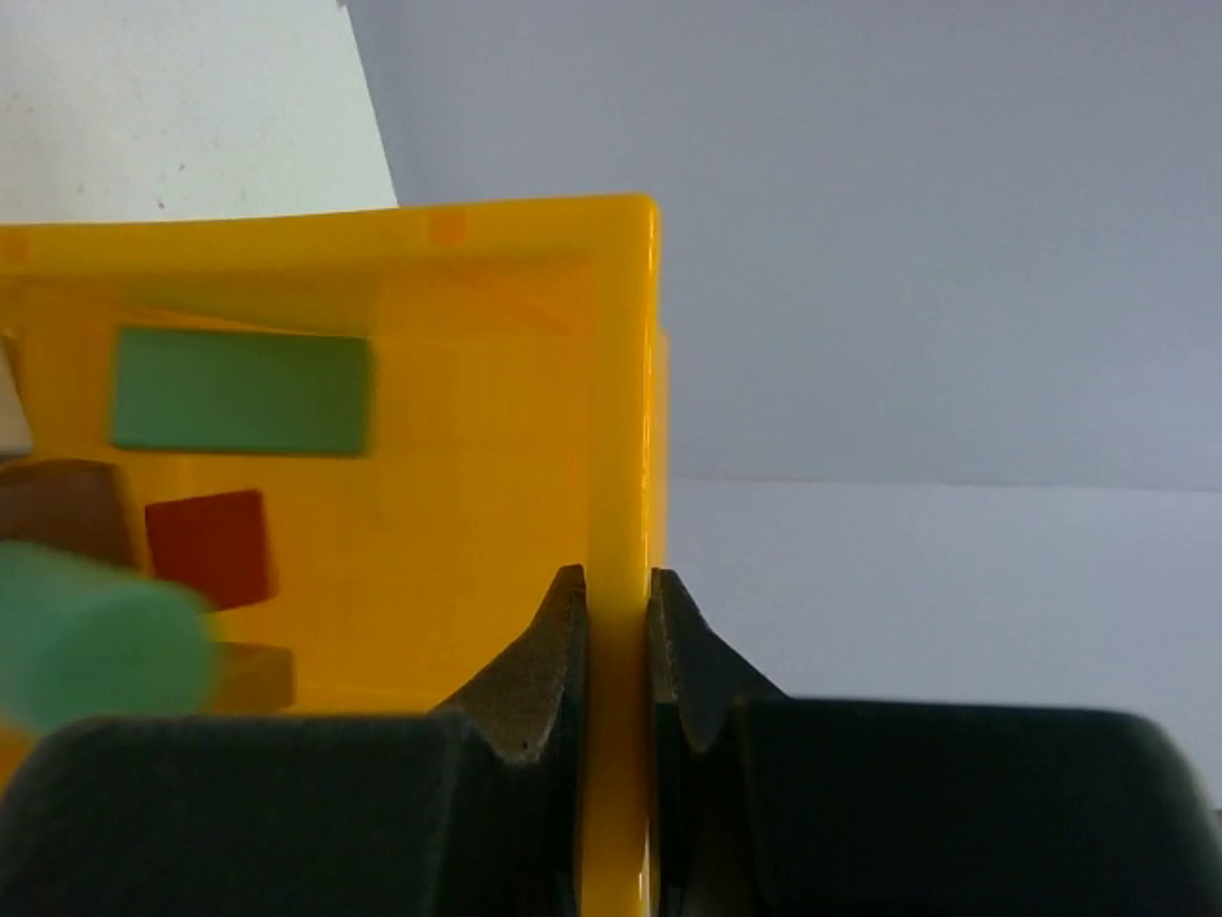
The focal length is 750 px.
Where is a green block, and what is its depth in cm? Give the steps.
Location: (193, 390)
Endpoints: (238, 451), (243, 332)
Size in the image = sqrt((243 - 238)^2 + (451 - 332)^2) = 119 px
Actual size ≈ 2.7 cm
Distance = focal length * actual size / size in the image = 750 * 2.7 / 119 = 17.0 cm
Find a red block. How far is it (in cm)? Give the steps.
Location: (205, 539)
Endpoints: (202, 498), (216, 607)
Size in the image = sqrt((216 - 202)^2 + (607 - 498)^2) = 110 px
Actual size ≈ 2.7 cm
Distance = focal length * actual size / size in the image = 750 * 2.7 / 110 = 18.4 cm
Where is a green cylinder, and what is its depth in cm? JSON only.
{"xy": [100, 640], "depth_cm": 11.8}
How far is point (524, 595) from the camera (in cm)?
18.9
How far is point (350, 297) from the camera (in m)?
0.15
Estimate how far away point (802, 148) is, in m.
0.49
